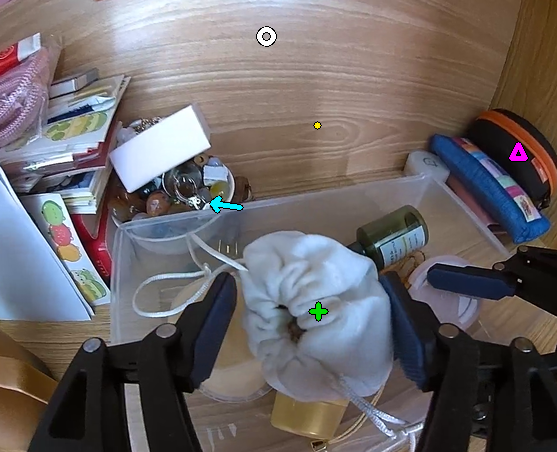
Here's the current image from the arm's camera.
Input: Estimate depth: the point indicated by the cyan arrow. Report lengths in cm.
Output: 20.4
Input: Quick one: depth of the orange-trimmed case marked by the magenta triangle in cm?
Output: 23.8
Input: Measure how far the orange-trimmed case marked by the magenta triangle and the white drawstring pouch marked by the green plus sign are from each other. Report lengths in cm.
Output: 34.8
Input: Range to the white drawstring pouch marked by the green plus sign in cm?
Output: 8.5
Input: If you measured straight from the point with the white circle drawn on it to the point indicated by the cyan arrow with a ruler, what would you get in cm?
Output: 15.1
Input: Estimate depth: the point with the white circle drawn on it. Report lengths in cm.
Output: 19.6
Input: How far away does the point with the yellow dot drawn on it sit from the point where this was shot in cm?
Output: 27.7
